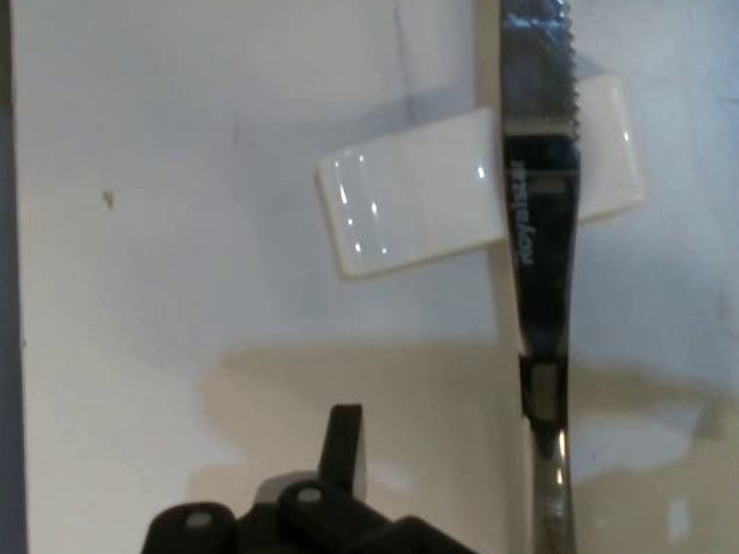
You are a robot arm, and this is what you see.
> Please tell me the depth of the surface at (74, 549) as seen from the camera.
[A] 104cm
[B] 49cm
[C] 221cm
[D] 23cm
D
> How far is the surface at (539, 92) from me, looking through this camera?
[A] 64cm
[B] 43cm
[C] 19cm
[D] 29cm
C
> How far apart, point to point, are the surface at (74, 549) and the surface at (222, 427)?
[A] 1cm
[B] 3cm
[C] 5cm
C
> the depth at the surface at (222, 427)?
[A] 40cm
[B] 13cm
[C] 23cm
C
